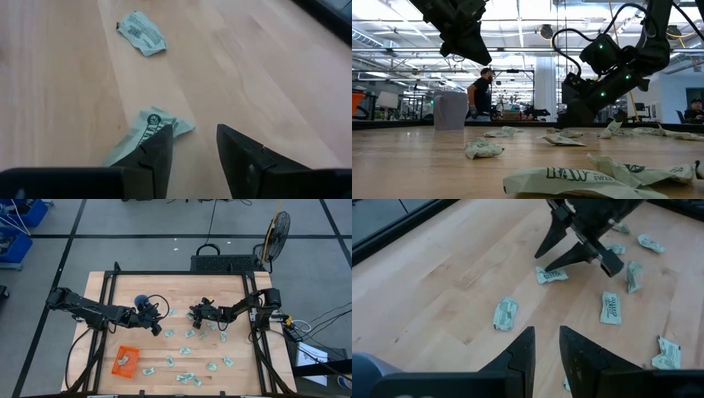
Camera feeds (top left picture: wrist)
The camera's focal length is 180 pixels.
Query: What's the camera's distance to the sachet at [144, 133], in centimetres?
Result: Maybe 11.3 centimetres.
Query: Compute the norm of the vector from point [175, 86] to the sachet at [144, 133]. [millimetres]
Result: That's roughly 50 millimetres.
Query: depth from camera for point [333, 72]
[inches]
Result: Depth: 7.7 inches.
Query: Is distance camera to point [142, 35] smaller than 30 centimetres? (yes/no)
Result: Yes
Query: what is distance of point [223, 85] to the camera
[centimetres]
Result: Around 15.5 centimetres.
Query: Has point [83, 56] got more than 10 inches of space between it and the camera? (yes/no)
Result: No
